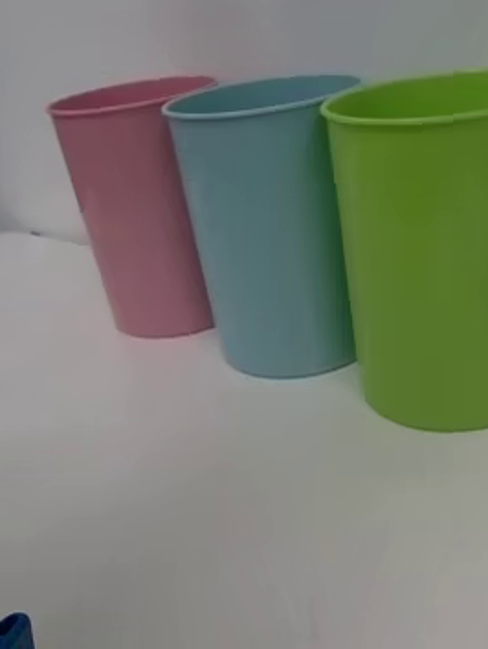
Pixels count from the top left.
The camera is separated from the pink bin at pixel (136, 208) by 27.1 inches.
Relative to the camera, the light blue bin at pixel (268, 226) sits at a depth of 22.4 inches.
Of point (85, 206) and the lime green bin at pixel (448, 250), the one with the larger depth is point (85, 206).
